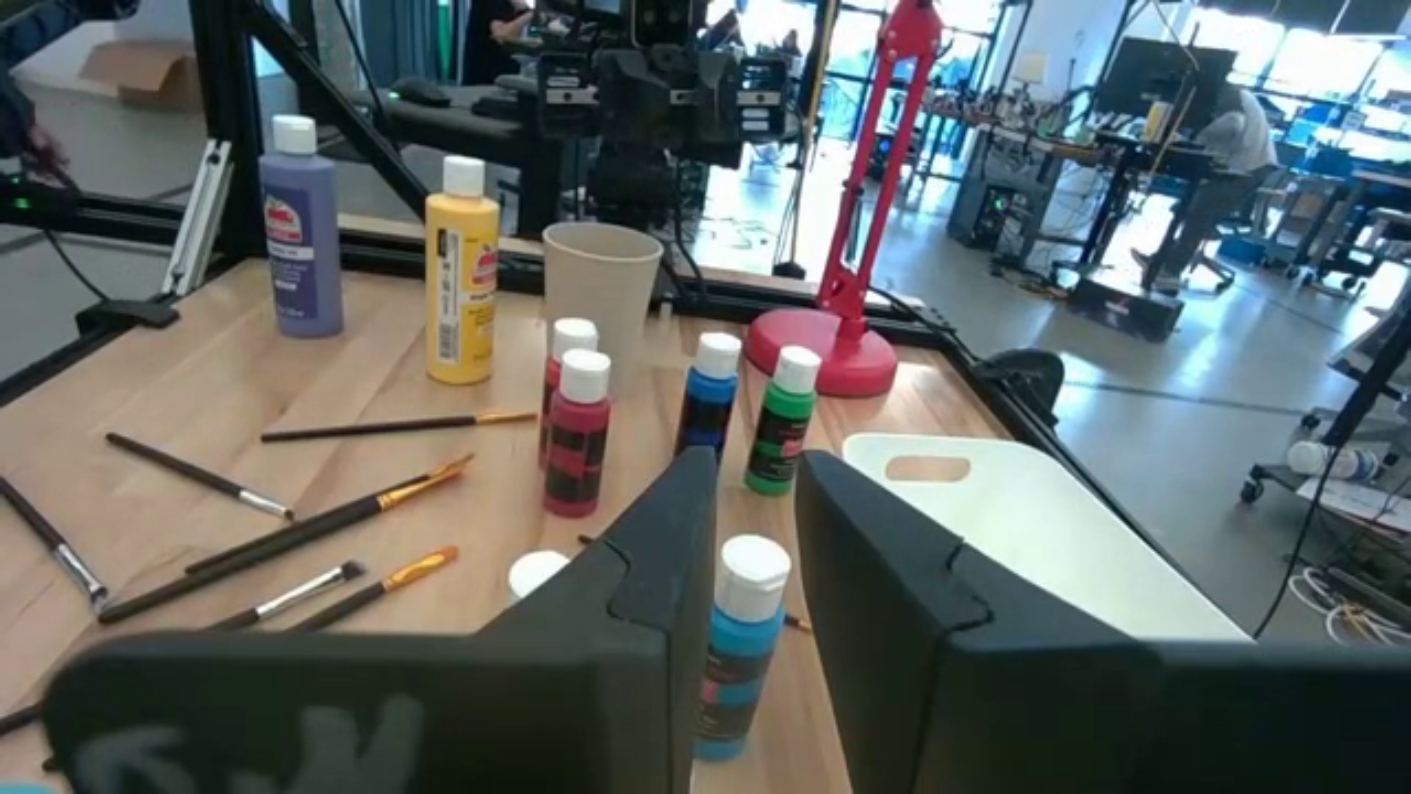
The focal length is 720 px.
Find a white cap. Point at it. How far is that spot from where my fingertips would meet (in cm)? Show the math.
Where the fingertips would meet: pixel (768, 523), depth ~ 10.9 cm
White cap: pixel (757, 563), depth ~ 26.7 cm
Ahead = object depth - fingertip depth = 26.7 - 10.9 = 15.8 cm
Right of the fingertips ~ 1.1 cm
Down from the fingertips ~ 4.2 cm
Distance = sqrt(ahead**2 + right**2 + down**2) = sqrt(15.8**2 + 1.1**2 + 4.2**2) = 16.4 cm
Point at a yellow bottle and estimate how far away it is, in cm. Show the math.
Location: (464, 212)
Opposite edges: (462, 157), (462, 382)
Span in the image = 382 - 157 = 225 px
Actual span ~ 16.3 cm
Distance from the camera = focal length * actual span / span in the image = 720 * 16.3 / 225 = 52.2 cm
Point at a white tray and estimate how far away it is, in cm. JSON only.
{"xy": [1021, 510], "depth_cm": 43.1}
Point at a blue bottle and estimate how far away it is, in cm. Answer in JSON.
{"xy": [746, 616], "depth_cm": 26.8}
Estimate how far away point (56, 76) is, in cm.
428.0
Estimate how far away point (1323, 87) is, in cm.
472.0
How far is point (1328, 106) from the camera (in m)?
4.761
